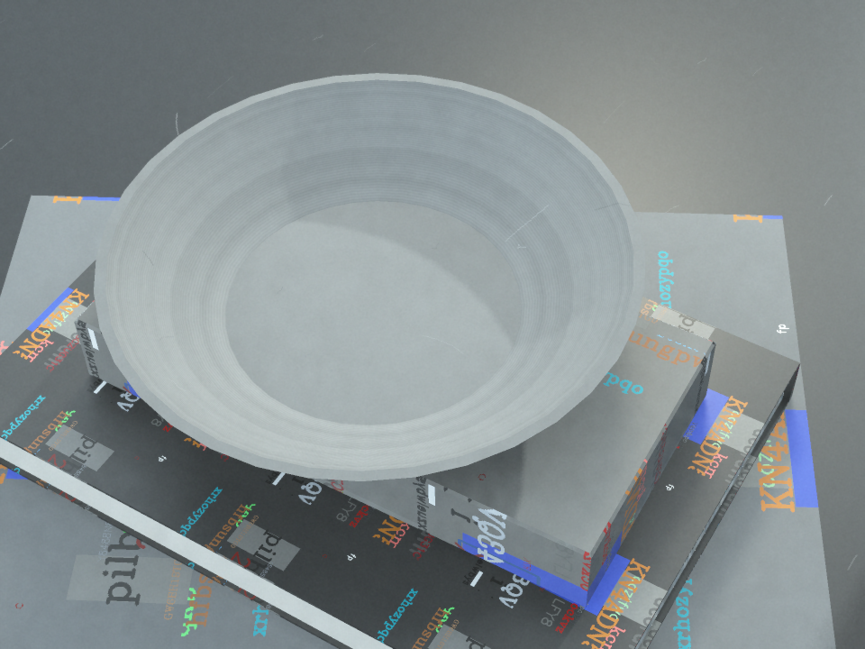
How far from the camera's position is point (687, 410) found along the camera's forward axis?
1.417ft

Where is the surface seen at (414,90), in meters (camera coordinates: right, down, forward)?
(-0.005, -0.068, 0.464)

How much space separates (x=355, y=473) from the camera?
0.374m

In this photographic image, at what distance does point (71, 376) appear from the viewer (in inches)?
18.05

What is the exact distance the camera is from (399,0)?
2.097 feet

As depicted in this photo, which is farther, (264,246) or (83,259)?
(83,259)

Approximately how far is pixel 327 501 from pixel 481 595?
5.1 cm

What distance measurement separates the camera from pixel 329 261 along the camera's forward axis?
0.447 meters

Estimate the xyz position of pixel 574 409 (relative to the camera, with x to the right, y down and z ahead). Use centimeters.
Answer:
(3.7, 2.2, 41.7)

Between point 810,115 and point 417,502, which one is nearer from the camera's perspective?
point 417,502

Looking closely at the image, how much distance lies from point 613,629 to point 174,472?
0.127 m

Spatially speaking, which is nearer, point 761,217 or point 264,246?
point 264,246

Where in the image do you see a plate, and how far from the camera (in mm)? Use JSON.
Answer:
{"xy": [369, 277], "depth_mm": 443}

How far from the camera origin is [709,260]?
0.508m

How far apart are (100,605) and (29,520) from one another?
36mm

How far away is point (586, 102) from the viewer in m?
0.598

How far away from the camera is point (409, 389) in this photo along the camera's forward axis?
1.367 feet

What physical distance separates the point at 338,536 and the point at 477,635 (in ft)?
0.155
